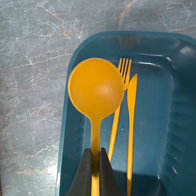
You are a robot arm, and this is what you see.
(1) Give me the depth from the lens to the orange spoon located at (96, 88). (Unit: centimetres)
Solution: 7.7 cm.
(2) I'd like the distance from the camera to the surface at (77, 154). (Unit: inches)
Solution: 7.5 in.
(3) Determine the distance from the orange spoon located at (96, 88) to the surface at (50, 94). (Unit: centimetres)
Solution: 16.2 cm.
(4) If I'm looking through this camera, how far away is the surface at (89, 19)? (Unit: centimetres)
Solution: 19.4 cm.
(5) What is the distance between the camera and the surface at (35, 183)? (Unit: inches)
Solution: 8.8 in.
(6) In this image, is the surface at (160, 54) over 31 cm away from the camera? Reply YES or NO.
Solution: NO.
